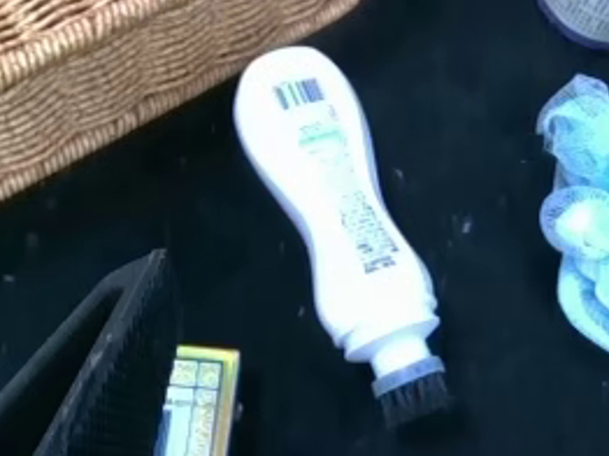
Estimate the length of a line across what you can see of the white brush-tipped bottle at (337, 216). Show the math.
Actual size ≈ 14.6 cm
Edge pixels: (272, 54), (418, 414)
Size in pixels = √((418 − 272)² + (414 − 54)²) = 388 px
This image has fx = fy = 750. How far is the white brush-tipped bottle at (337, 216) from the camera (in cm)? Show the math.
Depth = focal length × actual size / size in pixels = 750 × 14.6 / 388 = 28.2 cm
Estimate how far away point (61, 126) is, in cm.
27.3
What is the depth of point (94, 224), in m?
0.289
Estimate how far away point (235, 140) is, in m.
0.311
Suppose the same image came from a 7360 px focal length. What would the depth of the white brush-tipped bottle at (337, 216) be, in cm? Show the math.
Depth = focal length × actual size / size in pixels = 7360 × 14.6 / 388 = 276.9 cm
